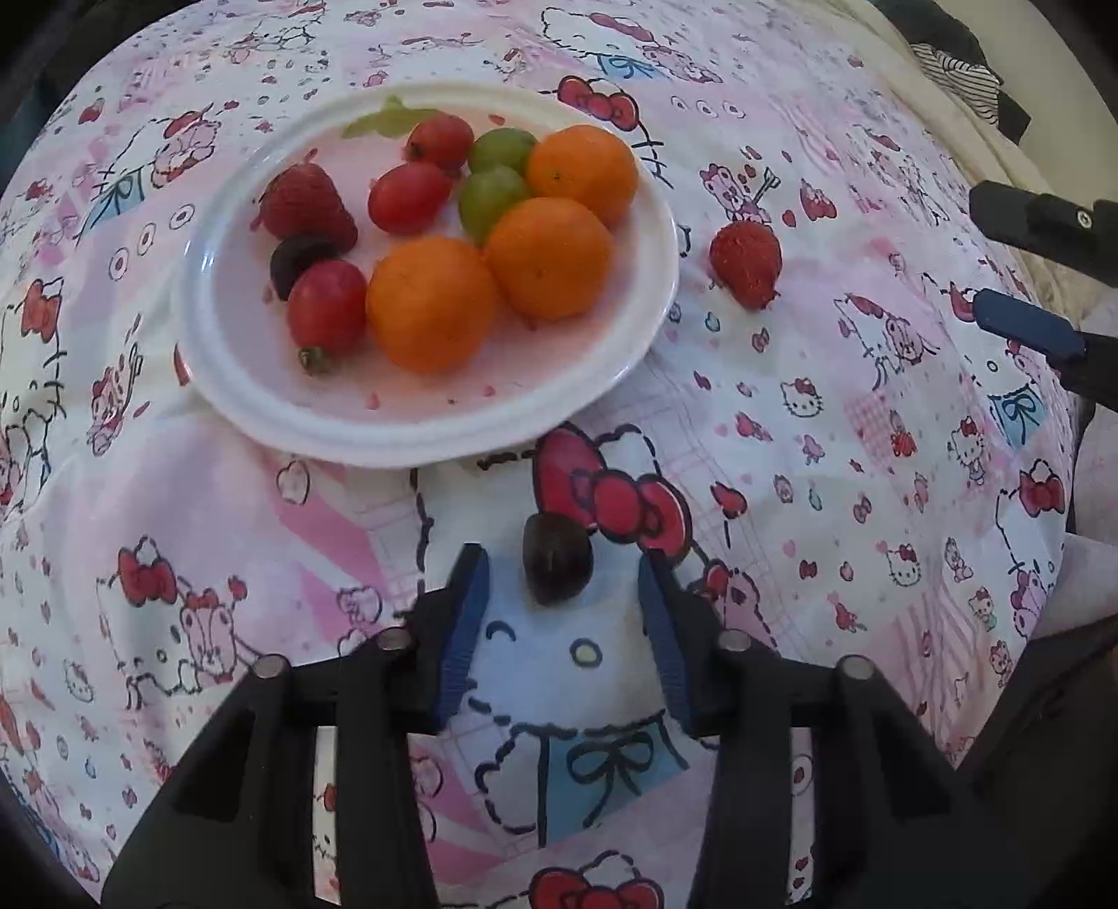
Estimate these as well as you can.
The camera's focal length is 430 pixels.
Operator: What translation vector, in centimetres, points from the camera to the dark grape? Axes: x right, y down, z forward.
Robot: -0.1, 3.1, 11.2
